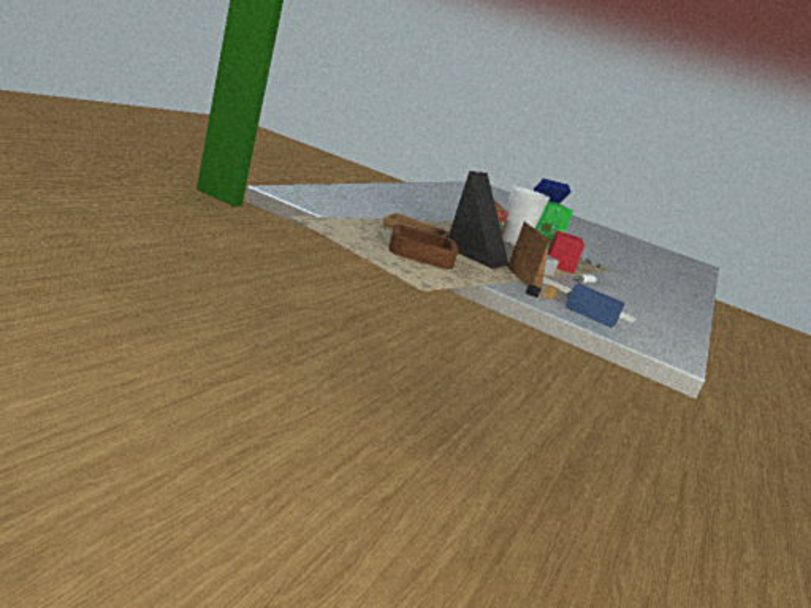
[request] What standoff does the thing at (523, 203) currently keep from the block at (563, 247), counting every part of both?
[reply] 3.8cm
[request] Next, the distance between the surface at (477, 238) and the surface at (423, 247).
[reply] 13.3cm
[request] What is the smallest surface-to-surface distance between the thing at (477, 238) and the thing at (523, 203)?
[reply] 9.1cm
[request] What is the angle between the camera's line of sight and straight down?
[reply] 71 degrees
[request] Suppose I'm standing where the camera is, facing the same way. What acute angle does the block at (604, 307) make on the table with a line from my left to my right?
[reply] 33 degrees
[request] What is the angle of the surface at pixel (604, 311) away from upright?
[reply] 1 degree
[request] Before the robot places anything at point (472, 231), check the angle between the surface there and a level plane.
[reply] 89 degrees
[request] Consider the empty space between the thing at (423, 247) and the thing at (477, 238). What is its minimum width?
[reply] 4.0cm
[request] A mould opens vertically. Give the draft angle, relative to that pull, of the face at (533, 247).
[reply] 0 degrees
